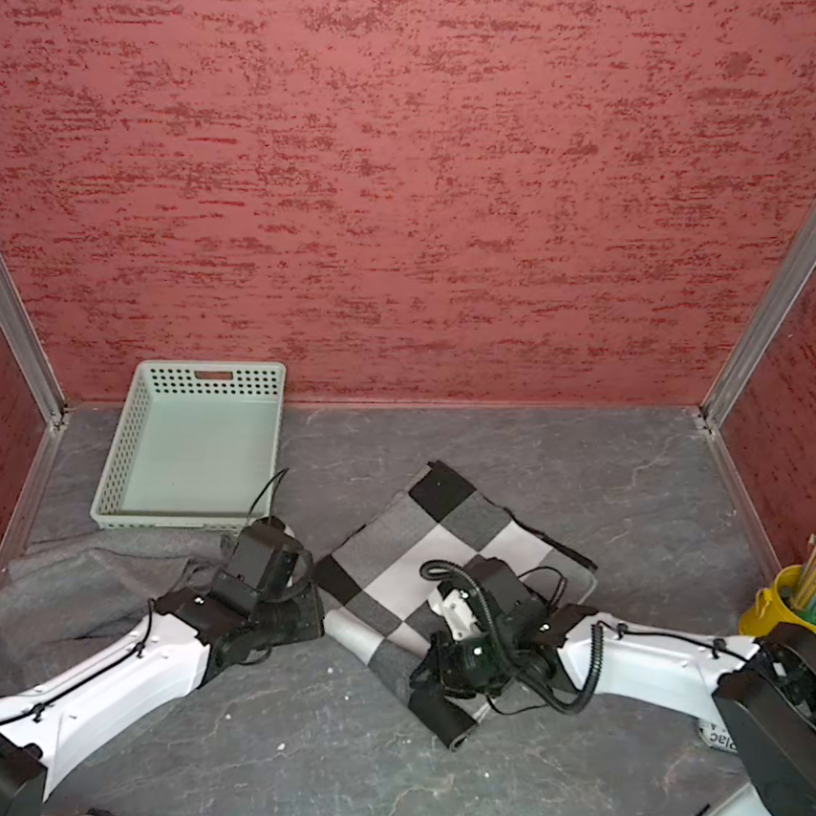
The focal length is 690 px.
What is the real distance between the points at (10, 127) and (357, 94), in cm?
45.0
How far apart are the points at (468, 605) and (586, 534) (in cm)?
39.9
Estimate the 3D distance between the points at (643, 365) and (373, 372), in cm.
46.8
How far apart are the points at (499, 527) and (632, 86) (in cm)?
60.7
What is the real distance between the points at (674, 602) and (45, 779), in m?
0.868
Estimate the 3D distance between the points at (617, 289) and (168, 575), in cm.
79.9
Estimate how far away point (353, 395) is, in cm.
125.5
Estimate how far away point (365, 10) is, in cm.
77.5
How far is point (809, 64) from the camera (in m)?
0.835
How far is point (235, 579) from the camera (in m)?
0.674
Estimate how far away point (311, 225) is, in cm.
98.3
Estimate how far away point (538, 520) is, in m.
1.076
